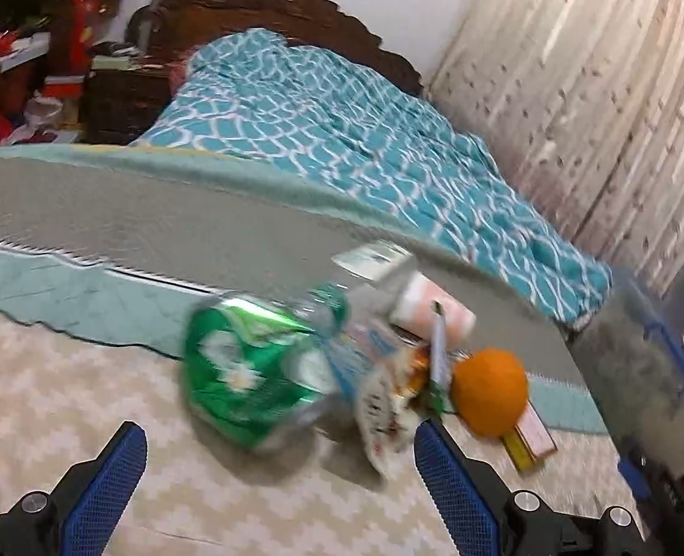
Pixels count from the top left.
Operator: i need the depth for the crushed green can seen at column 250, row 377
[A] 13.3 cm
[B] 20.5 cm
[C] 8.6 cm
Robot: B
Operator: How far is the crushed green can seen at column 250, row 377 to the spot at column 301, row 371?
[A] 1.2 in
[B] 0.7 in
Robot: A
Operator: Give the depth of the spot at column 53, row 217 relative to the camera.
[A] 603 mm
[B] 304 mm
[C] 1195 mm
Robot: B
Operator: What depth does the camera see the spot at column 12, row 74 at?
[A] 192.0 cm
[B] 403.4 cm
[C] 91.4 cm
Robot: C
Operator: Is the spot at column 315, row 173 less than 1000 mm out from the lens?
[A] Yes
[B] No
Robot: A
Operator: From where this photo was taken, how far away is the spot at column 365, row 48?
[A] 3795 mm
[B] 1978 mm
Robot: B
